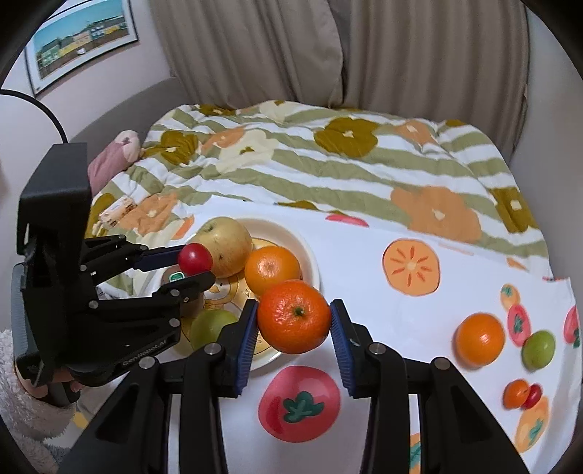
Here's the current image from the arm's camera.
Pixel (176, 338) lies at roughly 0.118 m from the camera.
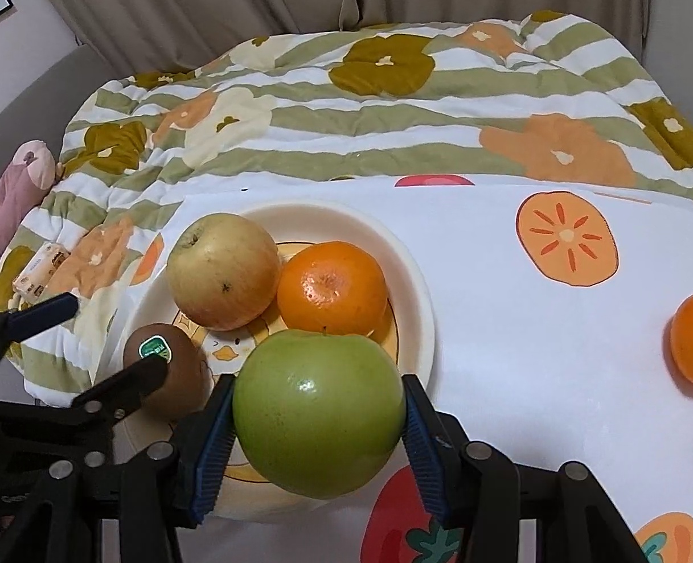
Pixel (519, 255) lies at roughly 0.210 m from the camera.
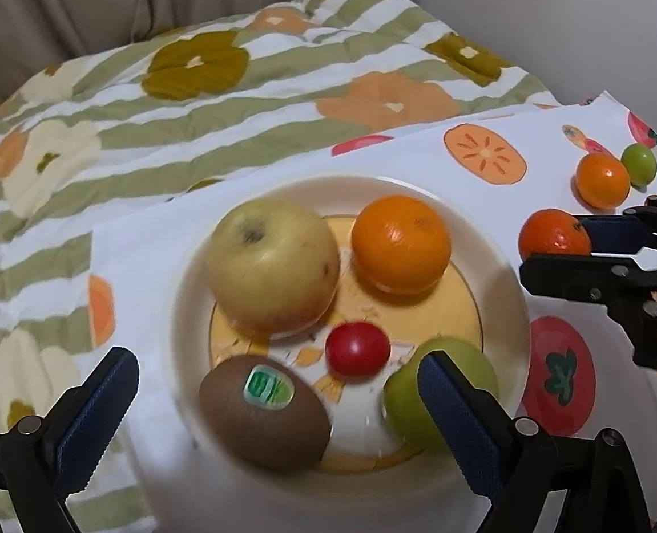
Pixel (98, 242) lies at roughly 0.237 m from the camera.
